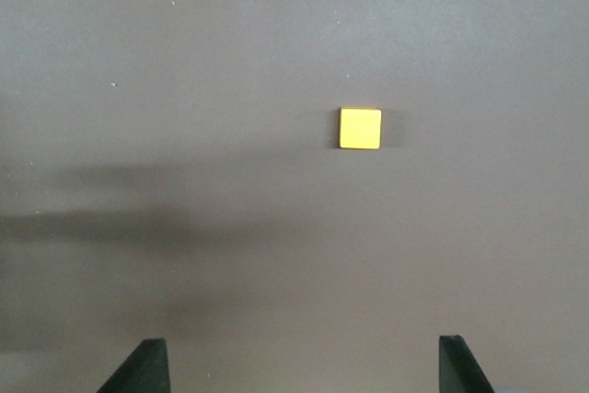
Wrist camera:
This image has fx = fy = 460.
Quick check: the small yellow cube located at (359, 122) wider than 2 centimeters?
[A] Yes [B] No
A

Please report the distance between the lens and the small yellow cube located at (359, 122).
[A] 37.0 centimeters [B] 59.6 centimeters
B

